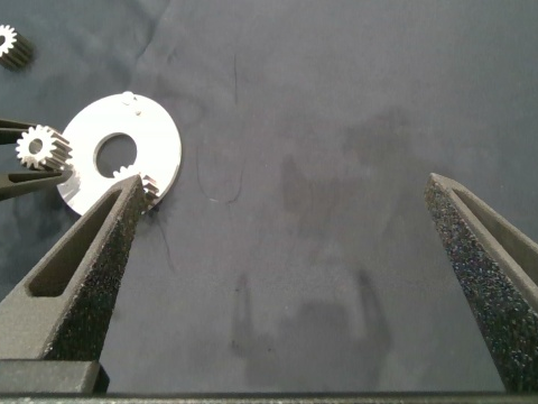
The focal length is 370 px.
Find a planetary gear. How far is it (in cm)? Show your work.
Location: (42, 149)
Opposite edges: (43, 126), (43, 170)
Apparent size = 170 - 126 = 44 px
Real size: about 4.1 cm
Distance from the camera = focal length * real size / apparent size = 370 * 4.1 / 44 = 34.5 cm
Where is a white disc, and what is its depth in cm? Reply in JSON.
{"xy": [127, 113], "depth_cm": 38.5}
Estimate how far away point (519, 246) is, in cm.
9.0
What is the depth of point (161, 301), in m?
0.340
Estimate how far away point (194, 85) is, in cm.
38.7
